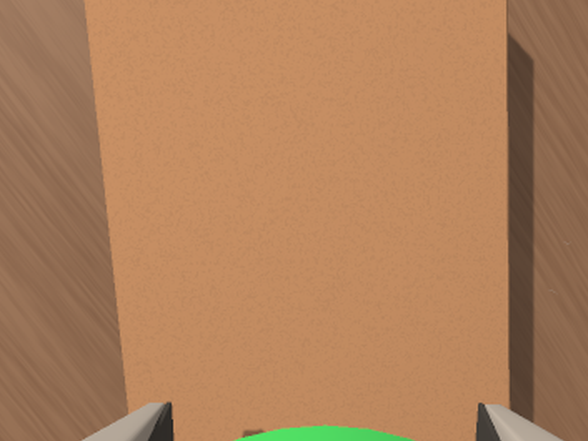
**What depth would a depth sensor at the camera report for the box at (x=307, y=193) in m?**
0.172 metres

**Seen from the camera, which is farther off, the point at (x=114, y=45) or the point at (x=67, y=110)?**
The point at (x=67, y=110)

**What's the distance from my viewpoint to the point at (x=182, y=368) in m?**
0.178 metres

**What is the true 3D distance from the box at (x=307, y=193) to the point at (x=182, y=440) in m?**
0.082 metres

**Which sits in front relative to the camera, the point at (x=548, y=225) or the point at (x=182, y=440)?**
The point at (x=182, y=440)

